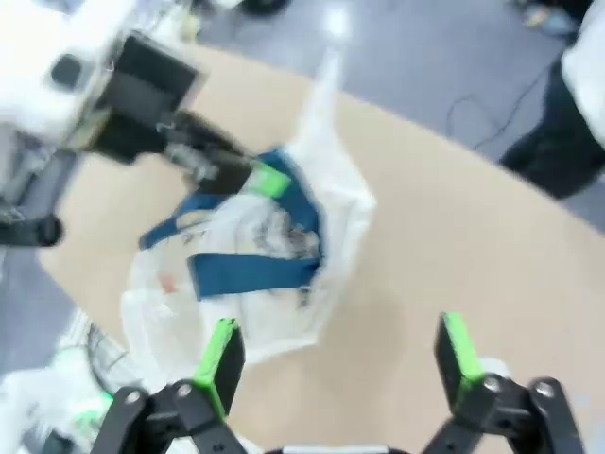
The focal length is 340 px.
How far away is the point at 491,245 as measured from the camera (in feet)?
1.665

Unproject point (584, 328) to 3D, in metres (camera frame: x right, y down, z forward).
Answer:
(0.480, 0.164, 0.440)

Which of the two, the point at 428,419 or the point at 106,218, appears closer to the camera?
the point at 428,419

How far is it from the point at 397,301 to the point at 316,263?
15.7cm

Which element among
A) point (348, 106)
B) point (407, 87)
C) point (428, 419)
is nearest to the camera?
point (428, 419)

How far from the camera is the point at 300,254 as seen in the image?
1.444 ft

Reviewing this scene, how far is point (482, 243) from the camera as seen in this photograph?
51.0 centimetres

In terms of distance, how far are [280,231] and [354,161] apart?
8.58 inches

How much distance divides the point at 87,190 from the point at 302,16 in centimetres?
174.4

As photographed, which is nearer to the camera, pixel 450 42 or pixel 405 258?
pixel 405 258

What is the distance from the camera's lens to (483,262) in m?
0.502

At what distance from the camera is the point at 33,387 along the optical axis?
545mm

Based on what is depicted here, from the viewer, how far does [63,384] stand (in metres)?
0.609

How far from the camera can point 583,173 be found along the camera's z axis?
648 mm

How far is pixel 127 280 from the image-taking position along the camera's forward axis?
1.857 ft

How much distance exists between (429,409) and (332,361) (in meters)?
0.171

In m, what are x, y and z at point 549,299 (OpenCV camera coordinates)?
(0.404, 0.110, 0.467)

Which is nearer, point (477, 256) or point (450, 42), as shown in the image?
point (477, 256)

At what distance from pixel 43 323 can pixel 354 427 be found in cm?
183.7

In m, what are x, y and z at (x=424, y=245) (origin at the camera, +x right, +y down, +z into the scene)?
(0.186, 0.019, 0.523)

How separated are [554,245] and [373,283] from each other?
0.332 meters

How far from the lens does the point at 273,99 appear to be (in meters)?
0.632

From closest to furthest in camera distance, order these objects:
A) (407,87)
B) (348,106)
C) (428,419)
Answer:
(428,419) < (348,106) < (407,87)
